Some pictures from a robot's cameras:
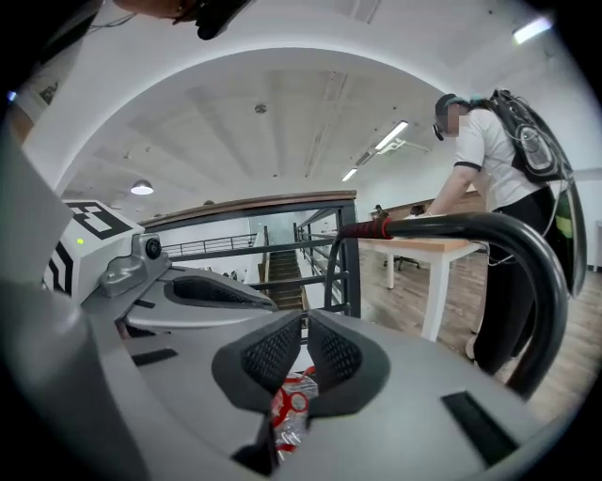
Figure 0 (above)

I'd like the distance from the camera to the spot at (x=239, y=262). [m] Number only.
5.76
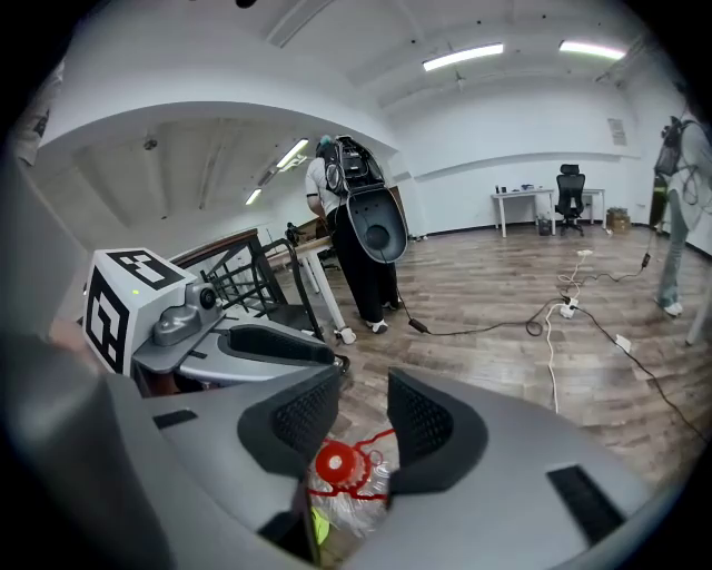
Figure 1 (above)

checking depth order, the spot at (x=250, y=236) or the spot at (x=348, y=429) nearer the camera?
spot at (x=348, y=429)
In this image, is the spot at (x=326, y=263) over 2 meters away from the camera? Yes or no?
Yes
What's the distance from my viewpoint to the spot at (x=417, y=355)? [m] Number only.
0.95
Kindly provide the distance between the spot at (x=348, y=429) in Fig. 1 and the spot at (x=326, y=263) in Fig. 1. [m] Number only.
3.62
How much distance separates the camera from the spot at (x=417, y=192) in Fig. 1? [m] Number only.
3.63
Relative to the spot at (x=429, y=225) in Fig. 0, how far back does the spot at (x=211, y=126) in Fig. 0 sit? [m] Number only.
2.48
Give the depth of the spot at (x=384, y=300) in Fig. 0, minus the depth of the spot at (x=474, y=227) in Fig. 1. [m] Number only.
-1.88
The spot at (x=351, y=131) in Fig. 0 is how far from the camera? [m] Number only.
3.16
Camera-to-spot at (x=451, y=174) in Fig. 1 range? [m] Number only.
3.06
